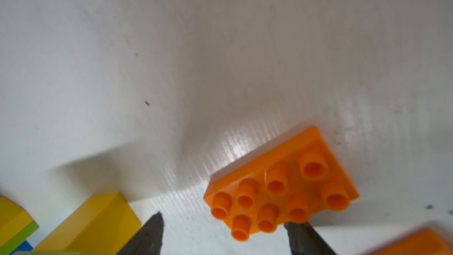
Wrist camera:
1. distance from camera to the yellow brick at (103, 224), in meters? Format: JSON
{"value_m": 0.107}
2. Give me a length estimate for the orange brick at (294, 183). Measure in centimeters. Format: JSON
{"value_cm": 6.1}
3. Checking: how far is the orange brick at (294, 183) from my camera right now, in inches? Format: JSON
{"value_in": 3.0}
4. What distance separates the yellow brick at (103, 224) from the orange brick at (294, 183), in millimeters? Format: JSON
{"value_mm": 114}
